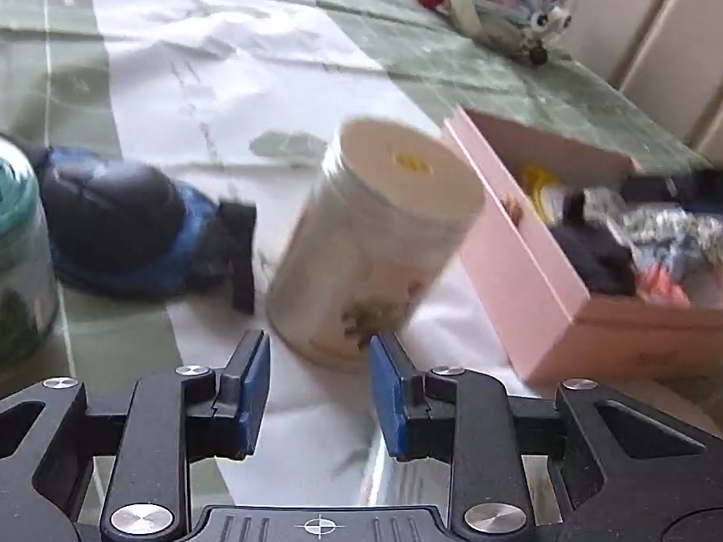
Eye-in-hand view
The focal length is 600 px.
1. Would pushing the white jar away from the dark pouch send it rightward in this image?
yes
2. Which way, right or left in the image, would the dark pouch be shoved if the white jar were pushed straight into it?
left
